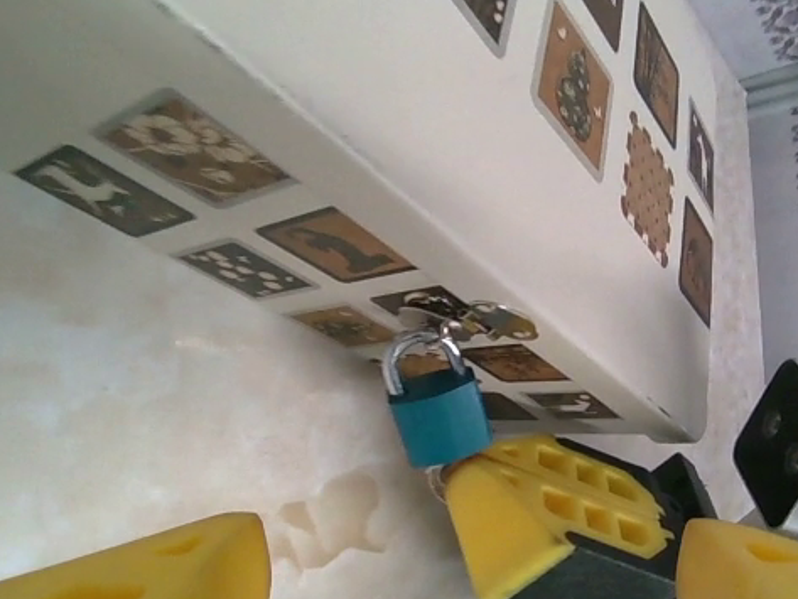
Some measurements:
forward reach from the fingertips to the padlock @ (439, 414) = 7.8 cm
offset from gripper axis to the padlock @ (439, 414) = 0.9 cm to the left and 3.1 cm down
